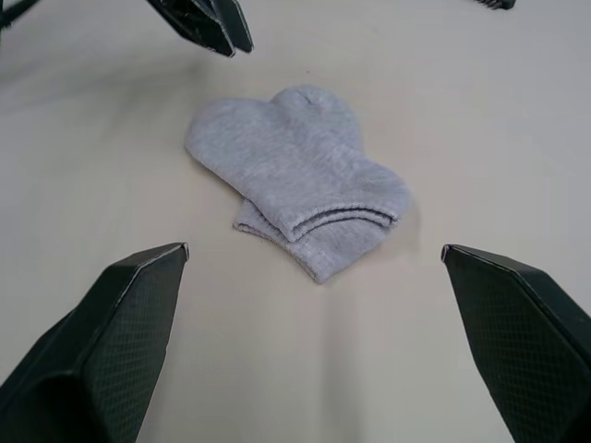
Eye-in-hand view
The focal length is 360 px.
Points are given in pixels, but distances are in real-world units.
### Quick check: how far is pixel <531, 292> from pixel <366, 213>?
~15.3 cm.

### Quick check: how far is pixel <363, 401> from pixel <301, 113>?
~20.9 cm.

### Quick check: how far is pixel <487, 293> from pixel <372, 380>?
~10.3 cm.

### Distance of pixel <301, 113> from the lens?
~28.6 cm.

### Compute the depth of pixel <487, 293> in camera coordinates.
~8.1 cm.

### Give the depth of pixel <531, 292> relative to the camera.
~6.7 cm.

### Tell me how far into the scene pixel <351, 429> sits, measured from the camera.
~15.4 cm.

